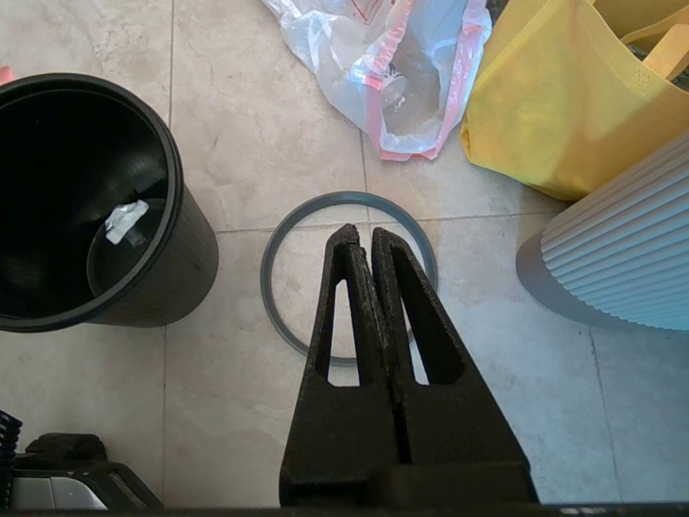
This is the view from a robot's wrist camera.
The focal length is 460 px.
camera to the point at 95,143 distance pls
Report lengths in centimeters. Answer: 55.7 cm.
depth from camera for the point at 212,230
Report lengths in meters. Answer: 0.667 m.
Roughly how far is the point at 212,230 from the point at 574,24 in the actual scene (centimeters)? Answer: 50.6 cm.
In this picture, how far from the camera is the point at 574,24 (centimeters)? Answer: 46.2 cm.
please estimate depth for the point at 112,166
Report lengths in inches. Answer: 24.3 in.
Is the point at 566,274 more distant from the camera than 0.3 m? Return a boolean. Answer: True
